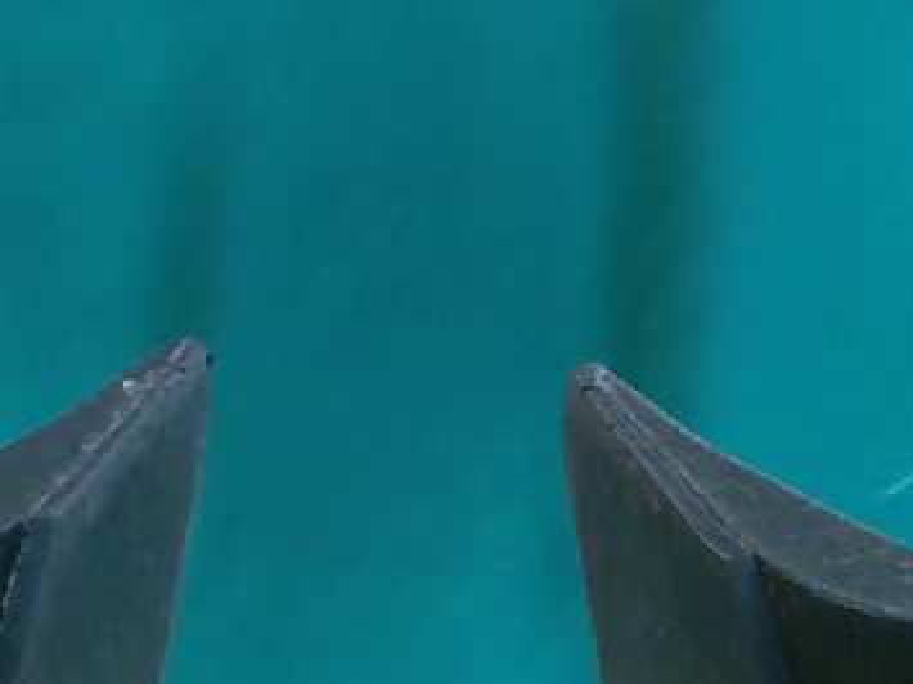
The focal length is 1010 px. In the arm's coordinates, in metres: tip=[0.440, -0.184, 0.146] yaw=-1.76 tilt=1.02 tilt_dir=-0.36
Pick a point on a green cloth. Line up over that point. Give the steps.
Green cloth: pixel (417, 155)
Spot straight below the gripper: (255, 379)
Offset right in the picture: about 0.046 m
Offset up in the picture: about 0.067 m
Picture right, in the arm's axes = (cos(yaw), sin(yaw)) = (cos(-1.76), sin(-1.76)) = (-0.188, -0.982)
Picture up, in the arm's axes = (-sin(yaw), cos(yaw)) = (0.982, -0.188)
Move = offset right * picture right + offset up * picture up = 0.046 * (-0.188, -0.982) + 0.067 * (0.982, -0.188) = (0.057, -0.058) m
New position = tip + move = (0.440, -0.184) + (0.057, -0.058) = (0.497, -0.242) m
Distance to move = sqrt(0.057^2 + (-0.058)^2) = 0.081 m
Lined up before the move (within 0.02 m)? 0.081 >= 0.02, so no
